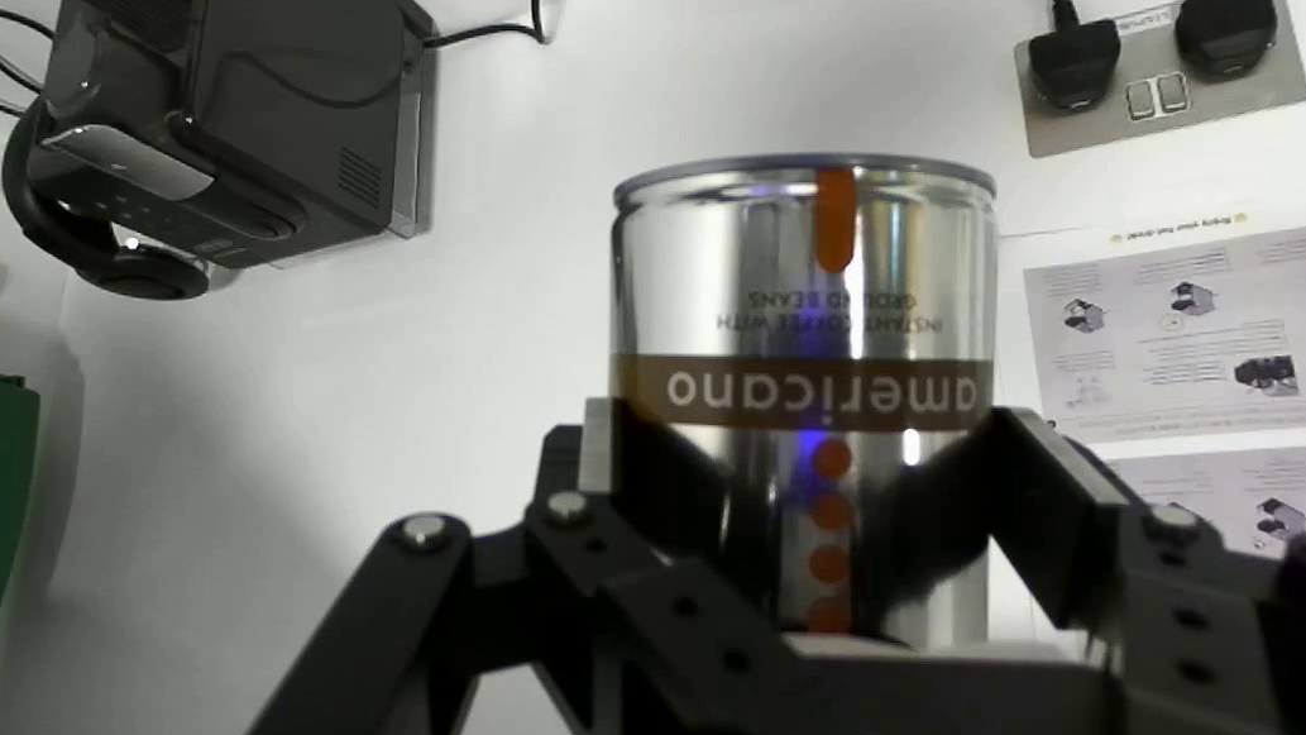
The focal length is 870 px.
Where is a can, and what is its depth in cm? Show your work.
Pixel: (799, 261)
Opposite edges: (613, 396), (990, 402)
Size in pixels = √((990 − 613)² + (402 − 396)²) = 377 px
Physical size ≈ 6.6 cm
Depth = focal length × physical size ÷ size in pixels = 870 × 6.6 ÷ 377 = 15.2 cm
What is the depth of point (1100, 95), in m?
0.55
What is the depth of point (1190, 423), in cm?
48.7
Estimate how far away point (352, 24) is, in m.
0.71
